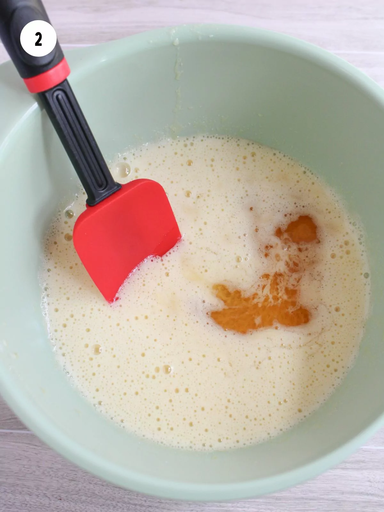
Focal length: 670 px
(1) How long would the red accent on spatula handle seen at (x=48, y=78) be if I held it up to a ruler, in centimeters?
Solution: About 2.3cm
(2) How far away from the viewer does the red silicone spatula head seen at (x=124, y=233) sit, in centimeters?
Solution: About 39.5cm
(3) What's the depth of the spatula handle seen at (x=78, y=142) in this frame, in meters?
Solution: About 0.356m
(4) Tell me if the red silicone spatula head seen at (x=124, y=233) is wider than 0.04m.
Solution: Yes
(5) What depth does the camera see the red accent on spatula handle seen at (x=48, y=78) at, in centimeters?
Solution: About 33.6cm
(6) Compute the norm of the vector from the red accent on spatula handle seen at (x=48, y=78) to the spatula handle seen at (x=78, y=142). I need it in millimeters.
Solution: About 37mm
